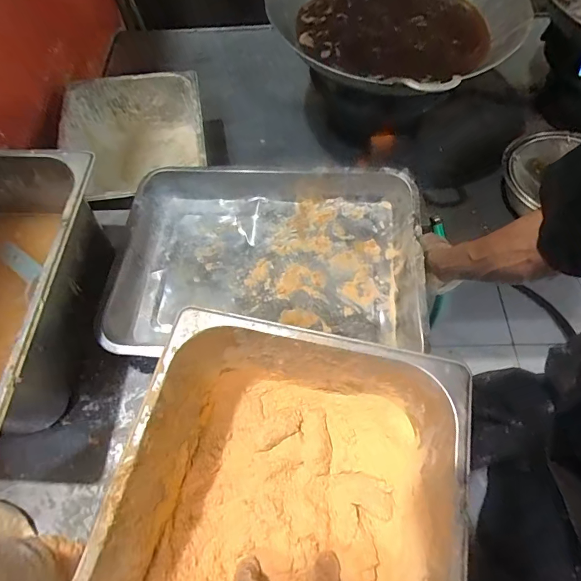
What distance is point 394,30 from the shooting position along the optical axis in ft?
2.548

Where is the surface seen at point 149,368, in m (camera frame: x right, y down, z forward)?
(-0.174, 0.096, 0.490)

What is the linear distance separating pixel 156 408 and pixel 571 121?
1.015 metres

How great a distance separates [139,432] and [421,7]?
921mm

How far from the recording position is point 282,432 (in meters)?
0.426

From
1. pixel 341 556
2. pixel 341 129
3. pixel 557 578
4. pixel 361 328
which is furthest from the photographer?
pixel 341 129

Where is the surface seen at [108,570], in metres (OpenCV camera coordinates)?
(-0.137, 0.210, 0.297)

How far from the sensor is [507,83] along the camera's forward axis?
3.002 feet

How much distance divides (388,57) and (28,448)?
2.728ft

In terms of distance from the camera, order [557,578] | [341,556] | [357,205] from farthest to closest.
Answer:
[357,205]
[341,556]
[557,578]

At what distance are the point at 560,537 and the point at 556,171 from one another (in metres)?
0.733

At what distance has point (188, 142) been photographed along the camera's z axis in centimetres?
94.3

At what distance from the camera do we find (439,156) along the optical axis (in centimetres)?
95.0

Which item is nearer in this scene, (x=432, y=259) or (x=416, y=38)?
(x=432, y=259)

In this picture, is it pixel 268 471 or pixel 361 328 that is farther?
pixel 361 328

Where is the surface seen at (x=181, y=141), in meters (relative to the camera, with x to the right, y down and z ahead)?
(-0.259, -0.353, 0.937)

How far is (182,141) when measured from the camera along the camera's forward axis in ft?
3.075

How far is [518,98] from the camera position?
3.010 feet

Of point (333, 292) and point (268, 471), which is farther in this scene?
point (333, 292)

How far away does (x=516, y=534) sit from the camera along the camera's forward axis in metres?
0.340

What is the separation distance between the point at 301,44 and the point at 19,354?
2.297ft

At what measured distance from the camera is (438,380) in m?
0.331

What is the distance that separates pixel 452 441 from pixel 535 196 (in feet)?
2.216
